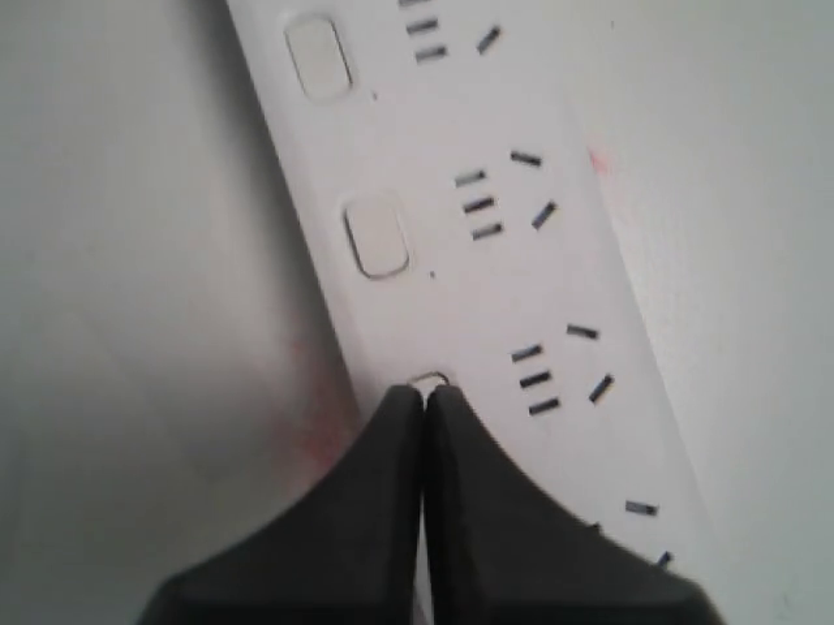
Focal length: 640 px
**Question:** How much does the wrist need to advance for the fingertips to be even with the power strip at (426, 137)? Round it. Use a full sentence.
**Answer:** Along the gripper's pointing direction, the power strip at (426, 137) lies ahead of the fingertips by 5 cm.

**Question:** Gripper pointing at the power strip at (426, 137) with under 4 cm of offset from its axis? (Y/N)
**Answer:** N

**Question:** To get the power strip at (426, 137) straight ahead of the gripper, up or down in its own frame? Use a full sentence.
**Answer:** In the gripper frame, the vertical direction toward the power strip at (426, 137) is up.

